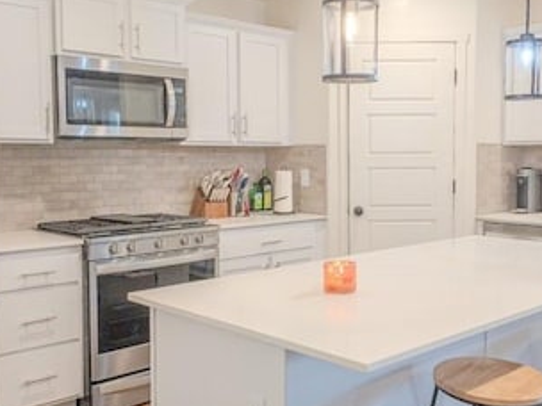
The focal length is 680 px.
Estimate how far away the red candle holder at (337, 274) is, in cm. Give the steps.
Edges: (339, 258), (339, 294)
True size ~ 11.6 cm
Apparent size = 294 - 258 = 36 px
Depth = focal length * true size / apparent size = 680 * 11.6 / 36 = 219.1 cm
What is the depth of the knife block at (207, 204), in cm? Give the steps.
Edges: (190, 204), (230, 205)
True size ~ 26.3 cm
Apparent size = sqrt((230 - 190)**2 + (205 - 204)**2) = 40 px
Depth = focal length * true size / apparent size = 680 * 26.3 / 40 = 447.1 cm
